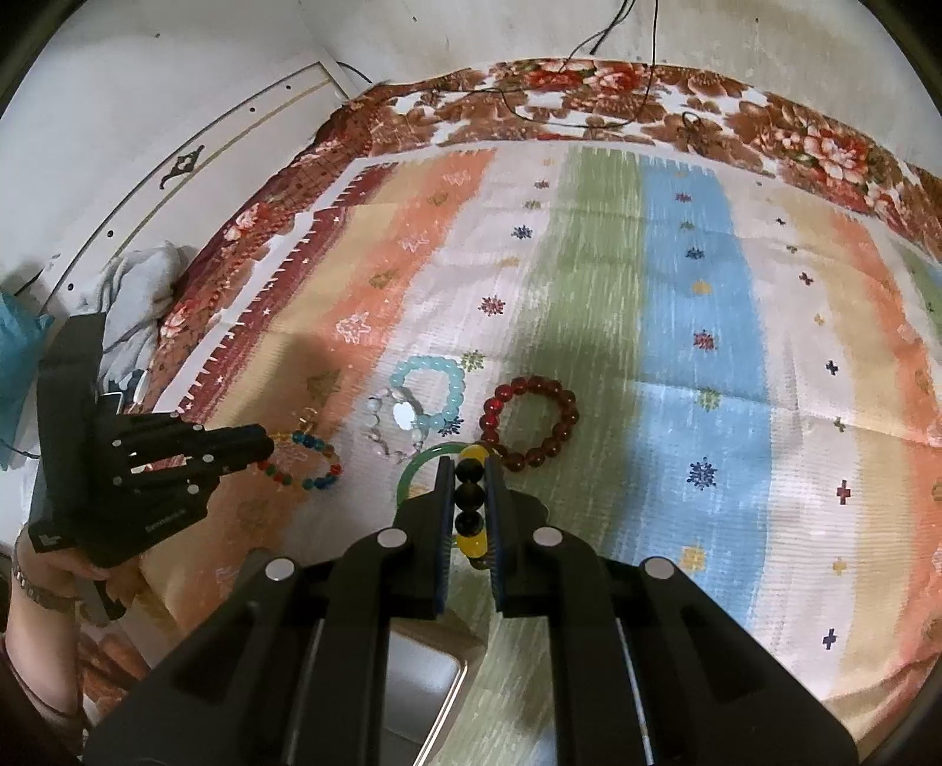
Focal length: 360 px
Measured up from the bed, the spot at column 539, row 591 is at 15.6 centimetres.
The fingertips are 11.1 centimetres off the bed.
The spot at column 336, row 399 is 0.0 centimetres above the bed.
